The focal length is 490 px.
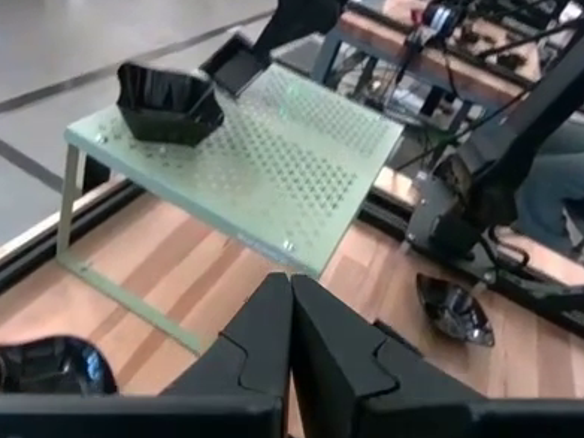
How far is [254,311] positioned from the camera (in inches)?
3.30

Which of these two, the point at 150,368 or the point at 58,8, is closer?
the point at 150,368

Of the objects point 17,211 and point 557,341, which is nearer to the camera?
point 557,341

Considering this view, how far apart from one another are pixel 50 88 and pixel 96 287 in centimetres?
215.3

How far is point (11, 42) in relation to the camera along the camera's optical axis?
2.444 m

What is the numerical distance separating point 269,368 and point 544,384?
588 millimetres

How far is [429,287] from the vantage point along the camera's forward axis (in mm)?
597

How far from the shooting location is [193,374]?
6.2 centimetres

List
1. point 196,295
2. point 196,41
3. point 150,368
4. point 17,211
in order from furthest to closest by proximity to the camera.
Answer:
point 196,41 → point 17,211 → point 196,295 → point 150,368

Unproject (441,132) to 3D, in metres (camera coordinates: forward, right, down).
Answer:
(2.338, 0.695, -0.408)

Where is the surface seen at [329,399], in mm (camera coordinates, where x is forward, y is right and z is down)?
(73, 5, 27)

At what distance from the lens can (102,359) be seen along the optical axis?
363 millimetres

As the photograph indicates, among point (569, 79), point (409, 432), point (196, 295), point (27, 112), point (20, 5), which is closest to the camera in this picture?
point (409, 432)

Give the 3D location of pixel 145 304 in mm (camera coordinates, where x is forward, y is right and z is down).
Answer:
(449, -139, 81)

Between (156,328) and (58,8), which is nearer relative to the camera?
(156,328)

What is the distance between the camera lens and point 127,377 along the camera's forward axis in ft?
1.278

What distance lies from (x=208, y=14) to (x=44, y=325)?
3795 millimetres

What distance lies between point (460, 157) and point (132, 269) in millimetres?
418

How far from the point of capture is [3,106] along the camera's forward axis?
200.7cm

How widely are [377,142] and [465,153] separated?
0.501 ft

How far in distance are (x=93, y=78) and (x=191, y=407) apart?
272.1 cm

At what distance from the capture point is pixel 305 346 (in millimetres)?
85

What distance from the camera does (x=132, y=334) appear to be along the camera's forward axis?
1.382ft
